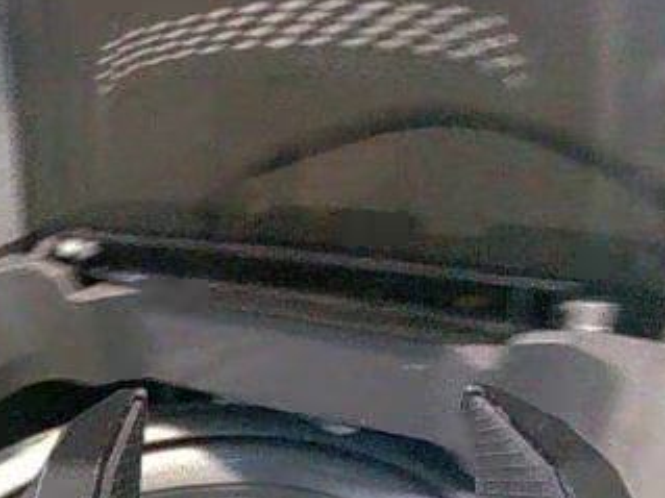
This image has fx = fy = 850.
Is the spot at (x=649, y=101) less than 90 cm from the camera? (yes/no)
Yes.
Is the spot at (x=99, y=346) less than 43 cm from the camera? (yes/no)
No.
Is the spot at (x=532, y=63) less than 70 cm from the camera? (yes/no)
Yes.
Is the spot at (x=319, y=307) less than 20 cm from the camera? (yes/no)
No.
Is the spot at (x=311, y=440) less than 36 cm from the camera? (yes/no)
No.
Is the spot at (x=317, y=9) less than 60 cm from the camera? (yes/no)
Yes.
